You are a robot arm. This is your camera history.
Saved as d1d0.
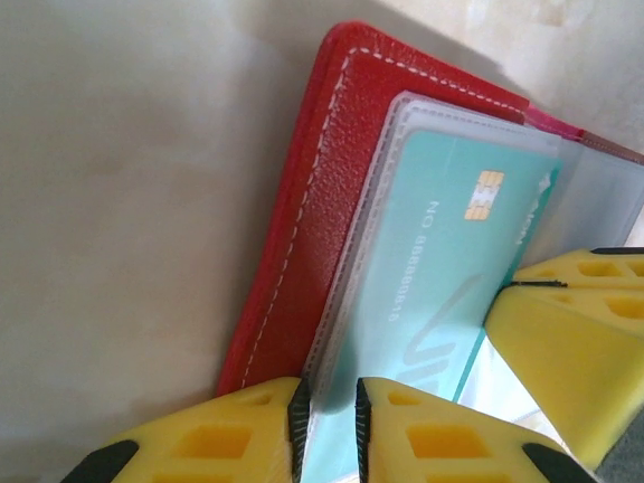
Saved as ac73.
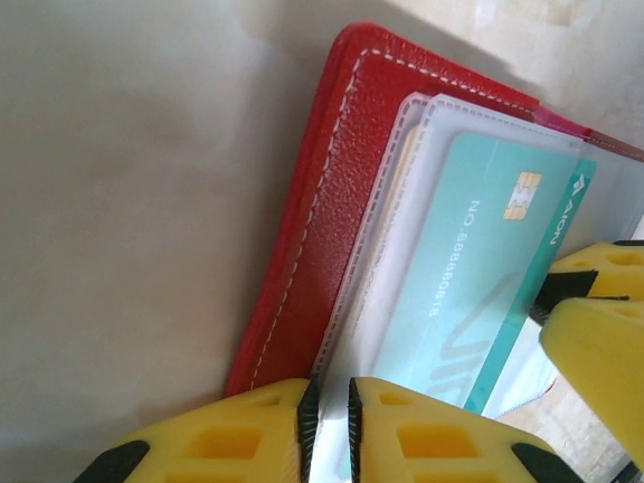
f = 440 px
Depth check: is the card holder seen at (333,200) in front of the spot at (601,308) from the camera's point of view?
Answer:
Yes.
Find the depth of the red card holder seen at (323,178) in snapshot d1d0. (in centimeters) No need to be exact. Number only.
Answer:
7
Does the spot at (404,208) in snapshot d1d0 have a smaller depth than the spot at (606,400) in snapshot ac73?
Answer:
Yes.
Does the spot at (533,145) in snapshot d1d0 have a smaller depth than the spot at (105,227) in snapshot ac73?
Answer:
No.
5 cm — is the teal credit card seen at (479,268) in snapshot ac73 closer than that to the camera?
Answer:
No.
